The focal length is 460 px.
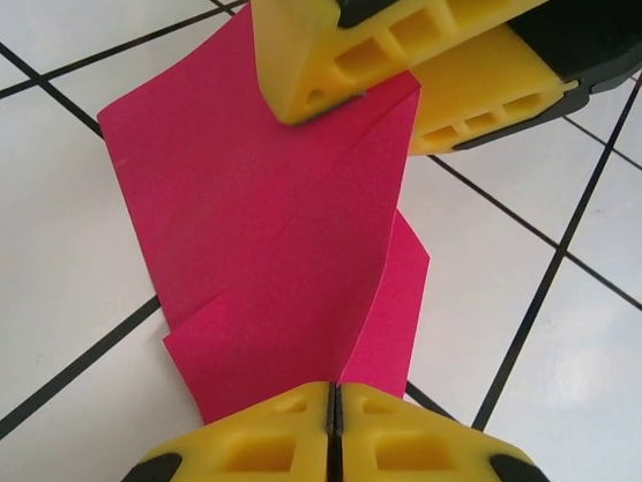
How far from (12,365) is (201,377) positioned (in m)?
0.048

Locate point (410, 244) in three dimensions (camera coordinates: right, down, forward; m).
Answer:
(0.035, 0.001, 0.177)

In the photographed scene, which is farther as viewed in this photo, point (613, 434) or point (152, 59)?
point (152, 59)

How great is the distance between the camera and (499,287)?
0.580 ft

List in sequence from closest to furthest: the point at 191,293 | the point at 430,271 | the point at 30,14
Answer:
the point at 191,293, the point at 430,271, the point at 30,14

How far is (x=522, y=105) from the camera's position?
0.396 ft

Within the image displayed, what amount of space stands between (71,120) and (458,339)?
16.1 cm

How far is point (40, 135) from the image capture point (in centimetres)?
16.1

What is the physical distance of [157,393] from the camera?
0.409 feet

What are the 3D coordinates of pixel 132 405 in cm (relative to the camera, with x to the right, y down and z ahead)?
(-5.0, 4.3, 12.1)

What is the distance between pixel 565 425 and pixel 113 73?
0.705ft

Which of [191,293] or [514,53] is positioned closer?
[514,53]

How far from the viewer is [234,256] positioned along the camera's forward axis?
141mm

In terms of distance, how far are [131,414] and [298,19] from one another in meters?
0.104

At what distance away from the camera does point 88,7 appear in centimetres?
20.6

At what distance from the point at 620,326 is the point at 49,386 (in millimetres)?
202

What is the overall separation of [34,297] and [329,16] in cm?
11.3

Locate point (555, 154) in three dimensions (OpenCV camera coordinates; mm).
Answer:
(125, -46, 238)

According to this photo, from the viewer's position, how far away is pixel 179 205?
0.152 meters

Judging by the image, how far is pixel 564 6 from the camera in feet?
0.360

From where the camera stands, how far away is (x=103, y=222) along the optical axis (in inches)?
5.85

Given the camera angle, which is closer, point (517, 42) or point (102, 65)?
point (517, 42)

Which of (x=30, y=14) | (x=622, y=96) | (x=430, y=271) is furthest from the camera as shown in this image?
(x=622, y=96)
